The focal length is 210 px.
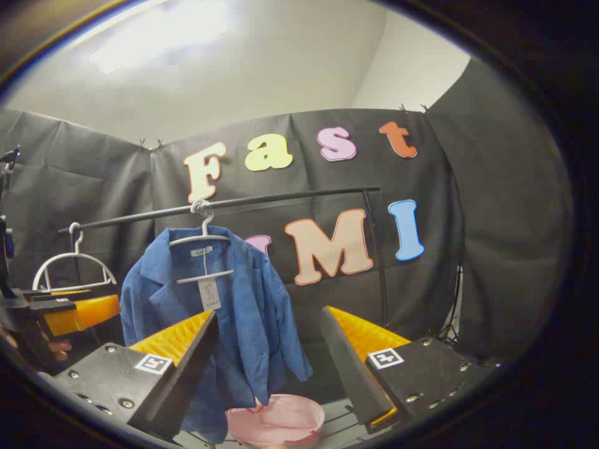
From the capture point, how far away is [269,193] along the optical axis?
883 millimetres

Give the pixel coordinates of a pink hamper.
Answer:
(277, 421)

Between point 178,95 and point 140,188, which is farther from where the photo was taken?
point 178,95

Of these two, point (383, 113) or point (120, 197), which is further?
point (383, 113)

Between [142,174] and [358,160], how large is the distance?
116.8cm

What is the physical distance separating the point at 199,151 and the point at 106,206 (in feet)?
2.006

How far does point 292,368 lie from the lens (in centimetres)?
48.6

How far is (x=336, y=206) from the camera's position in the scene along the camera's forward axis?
86.2 cm

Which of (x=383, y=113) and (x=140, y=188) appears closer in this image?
(x=140, y=188)

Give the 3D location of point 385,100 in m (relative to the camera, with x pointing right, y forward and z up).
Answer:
(0.758, 1.190, 1.122)

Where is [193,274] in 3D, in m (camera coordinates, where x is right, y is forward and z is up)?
(-0.216, 0.354, -0.118)

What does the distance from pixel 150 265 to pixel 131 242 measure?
656 millimetres

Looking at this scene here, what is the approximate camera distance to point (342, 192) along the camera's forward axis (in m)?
0.559

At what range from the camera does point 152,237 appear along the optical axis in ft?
2.569

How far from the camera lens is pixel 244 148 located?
94.2 cm

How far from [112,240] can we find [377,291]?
1.205m

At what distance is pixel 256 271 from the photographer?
1.576ft

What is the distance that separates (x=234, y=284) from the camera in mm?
420
